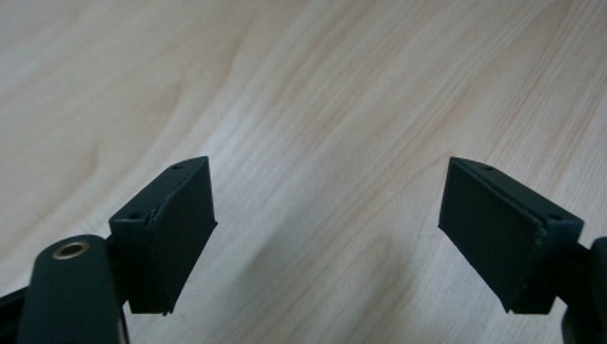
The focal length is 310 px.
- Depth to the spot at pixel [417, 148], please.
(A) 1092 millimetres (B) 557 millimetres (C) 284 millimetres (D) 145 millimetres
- D
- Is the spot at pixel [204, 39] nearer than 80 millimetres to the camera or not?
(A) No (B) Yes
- A
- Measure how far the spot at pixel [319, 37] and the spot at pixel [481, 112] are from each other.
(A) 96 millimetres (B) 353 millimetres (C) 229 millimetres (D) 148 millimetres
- A
